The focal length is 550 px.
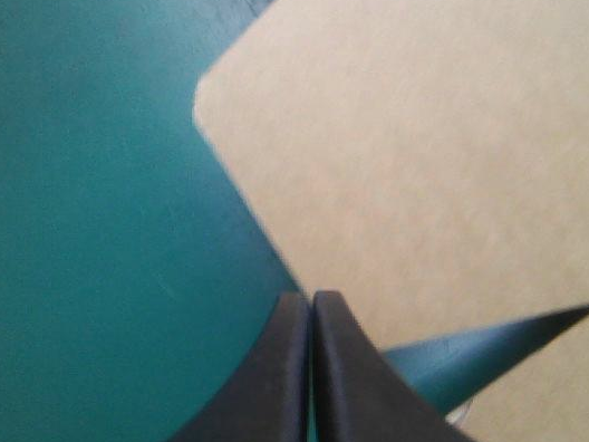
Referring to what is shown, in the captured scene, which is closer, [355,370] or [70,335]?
[355,370]

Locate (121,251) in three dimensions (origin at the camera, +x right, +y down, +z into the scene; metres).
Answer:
(-0.081, 0.014, 0.262)

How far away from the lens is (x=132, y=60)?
0.898 feet

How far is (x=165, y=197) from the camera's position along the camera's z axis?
26.4 centimetres

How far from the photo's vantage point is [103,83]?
0.894 feet

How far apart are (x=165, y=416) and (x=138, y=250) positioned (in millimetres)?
75

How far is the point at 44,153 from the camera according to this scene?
0.887ft

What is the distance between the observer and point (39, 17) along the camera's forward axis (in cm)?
27.7

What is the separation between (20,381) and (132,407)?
2.07 inches

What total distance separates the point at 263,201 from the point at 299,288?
4.3 cm

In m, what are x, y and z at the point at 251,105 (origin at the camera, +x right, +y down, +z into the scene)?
(-0.020, -0.054, 0.256)

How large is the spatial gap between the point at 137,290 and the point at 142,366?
0.034 metres

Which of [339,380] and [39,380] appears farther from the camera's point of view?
[39,380]

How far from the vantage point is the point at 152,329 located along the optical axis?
25.7 cm

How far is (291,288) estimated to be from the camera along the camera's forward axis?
255mm

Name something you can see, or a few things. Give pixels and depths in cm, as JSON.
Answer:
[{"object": "teal-green cover", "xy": [64, 227], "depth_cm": 26.5}]

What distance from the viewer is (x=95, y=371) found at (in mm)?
256

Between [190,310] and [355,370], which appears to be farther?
[190,310]
